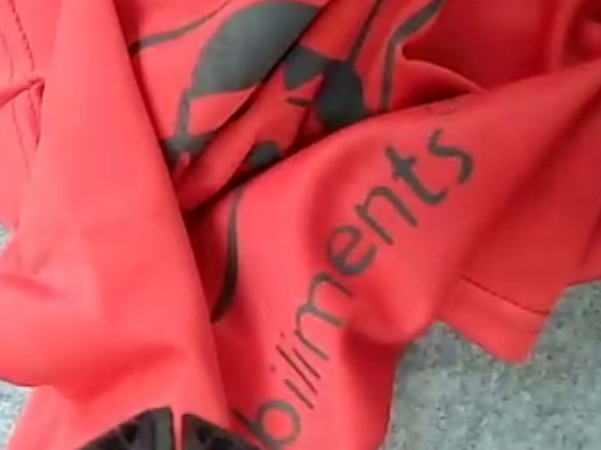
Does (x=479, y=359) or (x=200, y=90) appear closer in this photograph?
(x=200, y=90)

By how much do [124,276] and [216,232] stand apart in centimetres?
3.2

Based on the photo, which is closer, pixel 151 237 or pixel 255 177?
pixel 151 237

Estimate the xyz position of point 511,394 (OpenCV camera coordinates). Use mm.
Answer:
(58, 47, 224)

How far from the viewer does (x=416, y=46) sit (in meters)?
0.191

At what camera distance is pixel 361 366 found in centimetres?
19.1

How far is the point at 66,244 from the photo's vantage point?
0.180m

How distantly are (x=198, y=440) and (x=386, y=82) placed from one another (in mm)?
101

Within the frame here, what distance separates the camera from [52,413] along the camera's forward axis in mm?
222

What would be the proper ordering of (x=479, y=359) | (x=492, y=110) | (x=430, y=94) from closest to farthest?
(x=492, y=110) → (x=430, y=94) → (x=479, y=359)

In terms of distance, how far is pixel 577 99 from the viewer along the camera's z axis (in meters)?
0.167

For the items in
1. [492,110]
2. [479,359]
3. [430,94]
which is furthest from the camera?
[479,359]

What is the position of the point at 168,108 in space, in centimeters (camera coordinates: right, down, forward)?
(-3.0, -2.7, 18.3)

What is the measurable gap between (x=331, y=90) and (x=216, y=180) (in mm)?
36

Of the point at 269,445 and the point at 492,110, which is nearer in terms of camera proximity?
the point at 492,110

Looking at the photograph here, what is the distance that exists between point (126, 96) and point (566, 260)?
0.344 feet

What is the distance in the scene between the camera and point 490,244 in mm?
187

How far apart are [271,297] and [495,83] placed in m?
0.074

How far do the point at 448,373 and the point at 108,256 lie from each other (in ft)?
0.337

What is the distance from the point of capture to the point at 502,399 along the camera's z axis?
225 millimetres

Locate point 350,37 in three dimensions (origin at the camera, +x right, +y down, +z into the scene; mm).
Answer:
(11, -44, 195)

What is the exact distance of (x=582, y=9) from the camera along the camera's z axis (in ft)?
0.621

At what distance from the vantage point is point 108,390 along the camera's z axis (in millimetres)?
195
